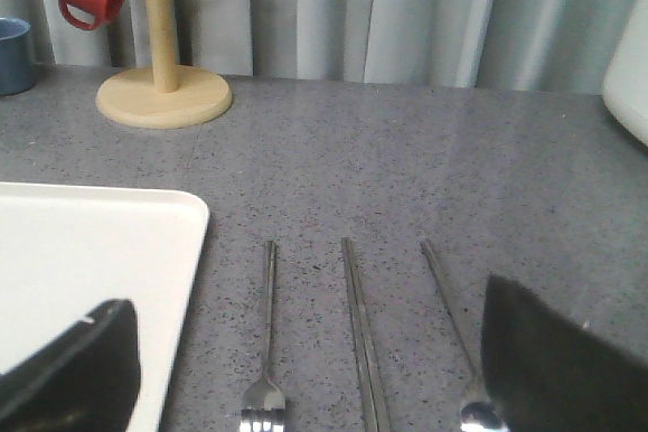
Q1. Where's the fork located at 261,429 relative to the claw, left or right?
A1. The fork located at 261,429? left.

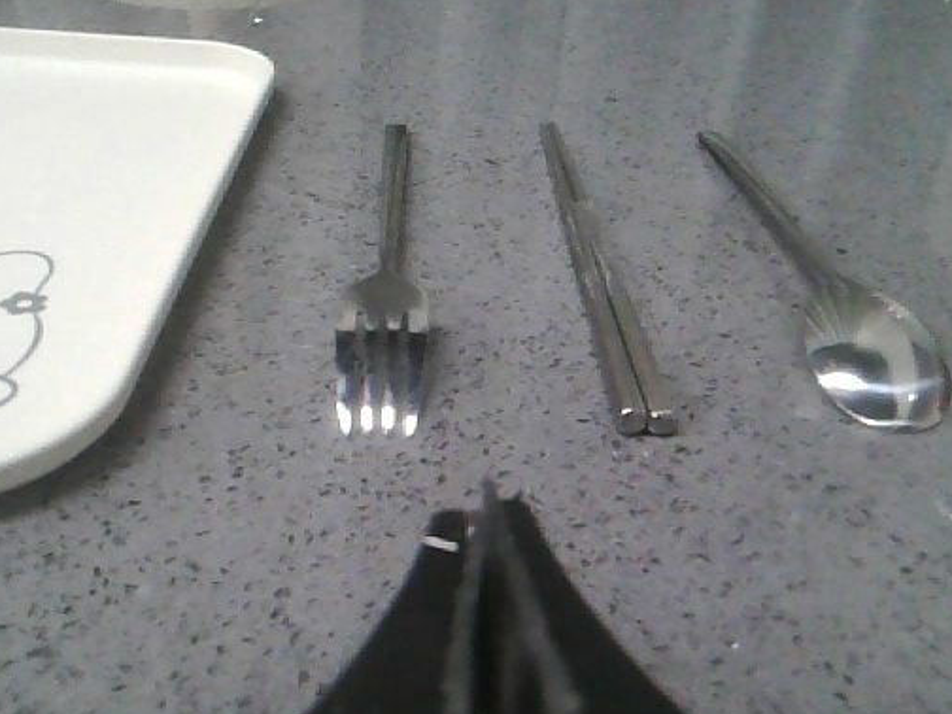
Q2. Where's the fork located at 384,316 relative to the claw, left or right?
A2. The fork located at 384,316? left.

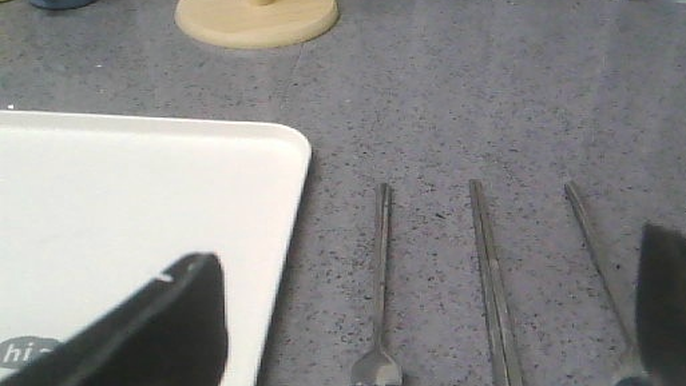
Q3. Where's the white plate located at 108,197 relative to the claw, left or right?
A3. The white plate located at 108,197? left.

